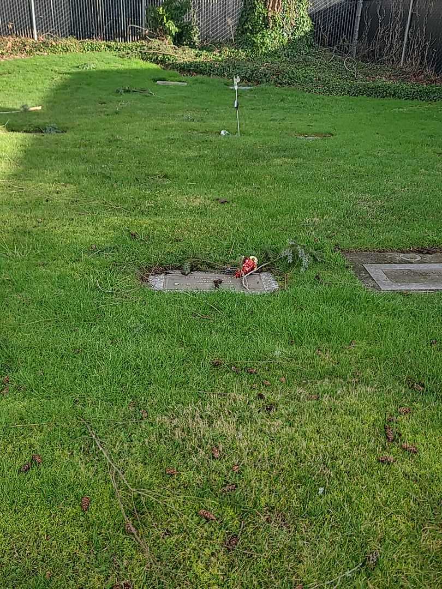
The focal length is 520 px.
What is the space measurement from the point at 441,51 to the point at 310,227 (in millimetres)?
10480

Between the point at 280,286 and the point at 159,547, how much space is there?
6.45 ft

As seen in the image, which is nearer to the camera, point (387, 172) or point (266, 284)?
point (266, 284)

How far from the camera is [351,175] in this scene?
5719 mm

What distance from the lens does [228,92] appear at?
1111 cm

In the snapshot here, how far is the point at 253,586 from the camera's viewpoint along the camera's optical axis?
5.33ft

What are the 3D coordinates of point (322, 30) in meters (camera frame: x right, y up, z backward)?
(3.10, 8.07, -15.94)

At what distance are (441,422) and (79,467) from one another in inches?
60.4

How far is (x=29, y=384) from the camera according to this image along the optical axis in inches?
96.0

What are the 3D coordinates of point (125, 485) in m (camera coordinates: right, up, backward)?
(-0.35, -0.71, -1.93)

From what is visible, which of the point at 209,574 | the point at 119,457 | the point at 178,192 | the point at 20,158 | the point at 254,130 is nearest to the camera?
the point at 209,574

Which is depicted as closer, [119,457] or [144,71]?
[119,457]

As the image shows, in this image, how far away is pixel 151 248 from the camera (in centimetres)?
377

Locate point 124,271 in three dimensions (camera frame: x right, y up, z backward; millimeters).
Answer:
(-639, 150, -3469)

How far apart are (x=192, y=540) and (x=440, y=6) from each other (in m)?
13.7

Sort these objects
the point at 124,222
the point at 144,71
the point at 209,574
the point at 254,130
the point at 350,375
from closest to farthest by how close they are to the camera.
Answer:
the point at 209,574 < the point at 350,375 < the point at 124,222 < the point at 254,130 < the point at 144,71

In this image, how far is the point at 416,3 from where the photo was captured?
12.9 meters

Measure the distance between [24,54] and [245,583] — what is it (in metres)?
15.1

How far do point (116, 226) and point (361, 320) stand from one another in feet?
6.96

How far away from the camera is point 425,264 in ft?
12.3

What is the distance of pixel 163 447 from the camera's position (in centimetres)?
211

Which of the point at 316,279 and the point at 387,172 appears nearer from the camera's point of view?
the point at 316,279

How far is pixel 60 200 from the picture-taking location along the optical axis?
15.3 ft
